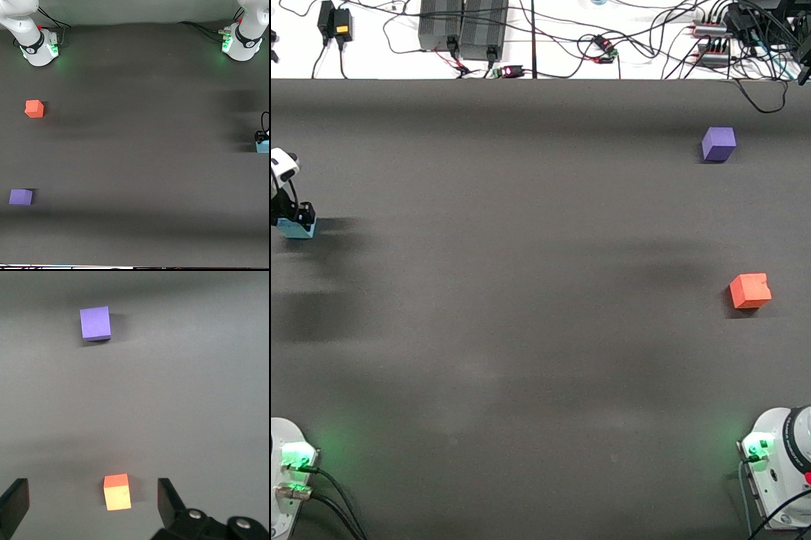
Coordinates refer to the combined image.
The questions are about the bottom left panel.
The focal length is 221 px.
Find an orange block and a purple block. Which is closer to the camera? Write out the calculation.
Orange block: at (117, 492), depth ≈ 54.0 cm
Purple block: at (95, 323), depth ≈ 47.7 cm
Compare the depths: 47.7 < 54.0
Closer to the camera: purple block
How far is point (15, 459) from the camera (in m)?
0.601
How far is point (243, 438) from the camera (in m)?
0.557
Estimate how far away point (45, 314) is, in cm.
53.1
